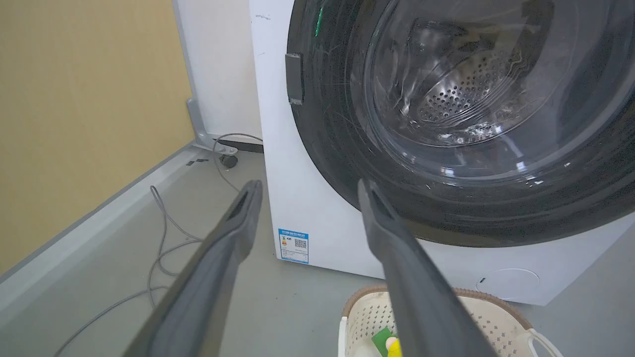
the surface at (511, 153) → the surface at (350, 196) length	25 cm
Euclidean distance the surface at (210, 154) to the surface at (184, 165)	12 cm
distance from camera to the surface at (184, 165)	101 cm
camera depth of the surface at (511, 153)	36 cm
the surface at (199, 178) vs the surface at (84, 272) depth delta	35 cm
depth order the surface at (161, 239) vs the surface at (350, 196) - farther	the surface at (161, 239)
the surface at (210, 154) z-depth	109 cm
